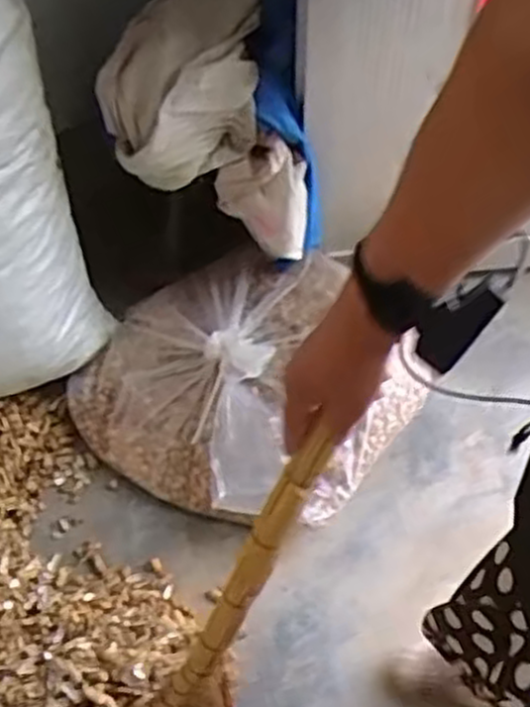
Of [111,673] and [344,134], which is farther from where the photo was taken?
[344,134]

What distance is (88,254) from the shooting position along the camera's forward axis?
144.3cm

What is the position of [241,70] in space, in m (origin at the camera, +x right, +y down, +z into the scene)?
(-0.039, -0.411, 1.262)

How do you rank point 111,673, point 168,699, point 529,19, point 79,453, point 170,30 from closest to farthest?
point 529,19 < point 168,699 < point 111,673 < point 170,30 < point 79,453

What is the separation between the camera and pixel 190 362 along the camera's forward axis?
1.358m

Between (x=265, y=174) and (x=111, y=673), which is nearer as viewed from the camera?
(x=111, y=673)

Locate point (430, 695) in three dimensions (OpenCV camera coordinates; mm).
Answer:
(244, 502, 1101)

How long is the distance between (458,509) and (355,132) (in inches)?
25.01

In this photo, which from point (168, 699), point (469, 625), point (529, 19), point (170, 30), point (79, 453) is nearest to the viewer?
point (529, 19)

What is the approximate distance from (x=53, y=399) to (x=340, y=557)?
62.4cm

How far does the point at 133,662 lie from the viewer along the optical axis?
109.7 cm

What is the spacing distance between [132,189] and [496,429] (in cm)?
76.5

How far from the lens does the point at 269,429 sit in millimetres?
1266

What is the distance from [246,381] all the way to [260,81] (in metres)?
0.453

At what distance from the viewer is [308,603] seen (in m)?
1.268

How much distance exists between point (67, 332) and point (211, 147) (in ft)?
1.274

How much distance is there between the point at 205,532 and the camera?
134.3cm

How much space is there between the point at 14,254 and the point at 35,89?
0.235 meters

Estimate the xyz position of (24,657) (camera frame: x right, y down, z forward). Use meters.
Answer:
(-0.374, 0.470, 1.139)

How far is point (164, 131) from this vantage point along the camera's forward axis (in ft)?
4.080

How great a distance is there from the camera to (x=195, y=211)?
1539mm

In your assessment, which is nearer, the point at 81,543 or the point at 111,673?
the point at 111,673

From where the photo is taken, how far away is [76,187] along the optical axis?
1.348m
